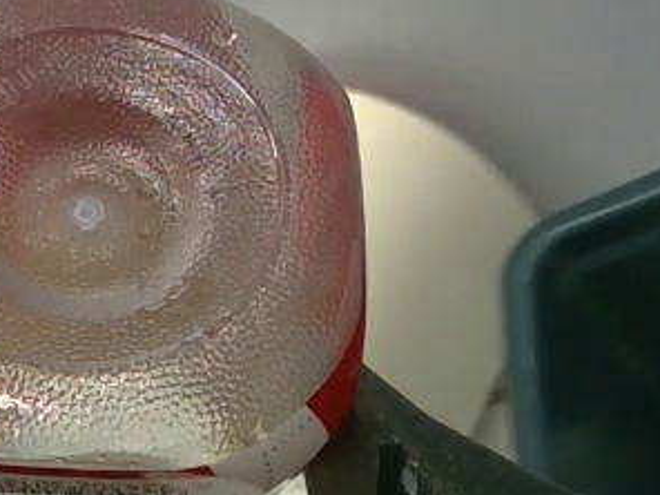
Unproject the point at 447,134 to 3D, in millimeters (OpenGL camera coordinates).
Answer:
(66, 68, -604)

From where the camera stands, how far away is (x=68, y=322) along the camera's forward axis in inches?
3.97

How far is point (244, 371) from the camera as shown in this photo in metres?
0.102

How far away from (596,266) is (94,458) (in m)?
0.255

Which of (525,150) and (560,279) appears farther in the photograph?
(525,150)

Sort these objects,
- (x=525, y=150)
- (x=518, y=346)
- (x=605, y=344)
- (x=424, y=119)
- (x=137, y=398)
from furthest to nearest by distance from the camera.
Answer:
(x=525, y=150)
(x=424, y=119)
(x=605, y=344)
(x=518, y=346)
(x=137, y=398)

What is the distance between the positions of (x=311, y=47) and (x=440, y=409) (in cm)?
23.4

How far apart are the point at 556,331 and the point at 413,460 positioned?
230 mm

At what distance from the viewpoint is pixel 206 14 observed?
115 millimetres

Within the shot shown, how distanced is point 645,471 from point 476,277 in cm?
28.1

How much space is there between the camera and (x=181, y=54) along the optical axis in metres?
0.111

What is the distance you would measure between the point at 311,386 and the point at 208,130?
3.1cm

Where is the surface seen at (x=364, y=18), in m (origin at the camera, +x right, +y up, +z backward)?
(0.018, 0.134, -0.580)

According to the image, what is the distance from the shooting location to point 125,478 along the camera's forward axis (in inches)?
3.91

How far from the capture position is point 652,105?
0.571m

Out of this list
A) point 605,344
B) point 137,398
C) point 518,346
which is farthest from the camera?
point 605,344

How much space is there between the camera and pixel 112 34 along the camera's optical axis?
11.1 centimetres

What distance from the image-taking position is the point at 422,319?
22.67 inches

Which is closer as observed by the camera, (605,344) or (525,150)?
(605,344)

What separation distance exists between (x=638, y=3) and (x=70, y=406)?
1.524 ft

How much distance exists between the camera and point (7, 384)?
0.096 m

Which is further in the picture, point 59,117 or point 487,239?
point 487,239

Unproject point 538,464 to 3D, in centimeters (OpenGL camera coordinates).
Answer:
(5.6, -6.1, -28.7)
